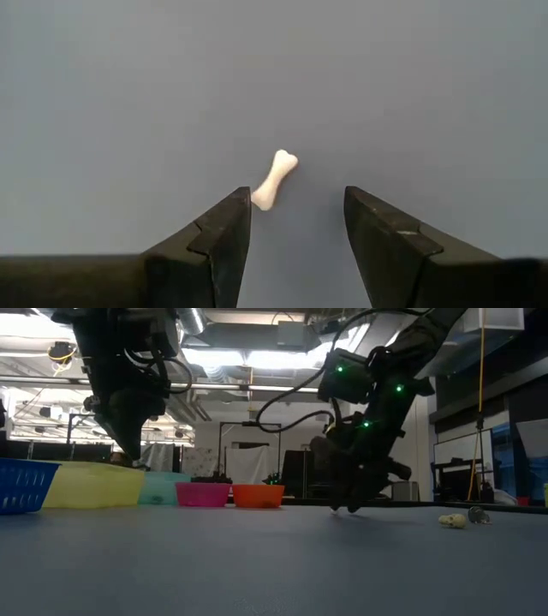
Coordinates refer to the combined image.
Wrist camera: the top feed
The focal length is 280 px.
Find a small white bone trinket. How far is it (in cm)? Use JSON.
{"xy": [274, 180], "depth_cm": 11.7}
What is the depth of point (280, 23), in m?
0.127
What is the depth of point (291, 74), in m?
0.124
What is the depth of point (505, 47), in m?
0.114
